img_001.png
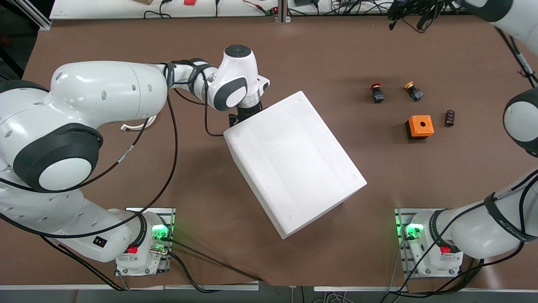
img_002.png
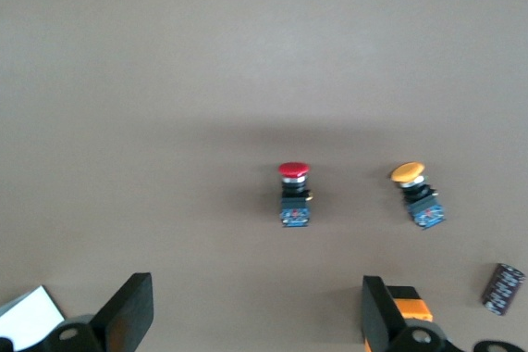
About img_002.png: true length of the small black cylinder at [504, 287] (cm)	6
